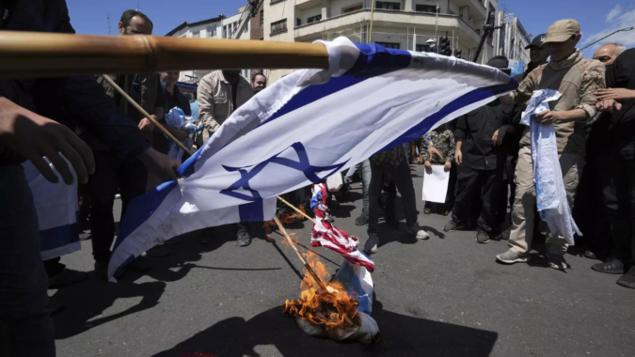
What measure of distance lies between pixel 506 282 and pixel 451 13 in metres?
32.5

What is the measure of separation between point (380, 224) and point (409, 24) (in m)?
26.8

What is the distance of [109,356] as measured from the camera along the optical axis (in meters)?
2.14

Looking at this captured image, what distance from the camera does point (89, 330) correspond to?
2.43m

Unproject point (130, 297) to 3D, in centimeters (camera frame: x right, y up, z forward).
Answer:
(-149, -95, 288)

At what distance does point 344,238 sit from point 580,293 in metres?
2.09

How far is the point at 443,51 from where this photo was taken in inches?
580

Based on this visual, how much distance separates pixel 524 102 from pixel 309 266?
10.1 ft

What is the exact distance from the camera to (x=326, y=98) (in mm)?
1664

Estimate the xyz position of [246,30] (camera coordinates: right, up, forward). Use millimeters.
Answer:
(-6924, 14540, 35531)

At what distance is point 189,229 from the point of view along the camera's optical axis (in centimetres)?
198

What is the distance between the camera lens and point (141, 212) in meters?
1.86

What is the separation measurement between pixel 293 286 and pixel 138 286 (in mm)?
1313

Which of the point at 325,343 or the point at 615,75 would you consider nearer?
the point at 325,343

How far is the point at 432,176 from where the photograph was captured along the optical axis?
17.5ft

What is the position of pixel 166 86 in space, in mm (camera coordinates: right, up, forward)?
(-1850, 1120, 4422)

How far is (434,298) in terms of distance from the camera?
2.84 m

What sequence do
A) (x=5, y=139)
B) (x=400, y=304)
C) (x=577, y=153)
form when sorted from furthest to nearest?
(x=577, y=153)
(x=400, y=304)
(x=5, y=139)

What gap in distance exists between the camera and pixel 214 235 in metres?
4.48

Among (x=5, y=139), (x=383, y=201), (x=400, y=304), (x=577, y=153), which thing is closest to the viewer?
(x=5, y=139)

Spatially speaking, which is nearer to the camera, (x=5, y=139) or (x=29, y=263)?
(x=5, y=139)

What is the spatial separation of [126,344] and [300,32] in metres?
30.8
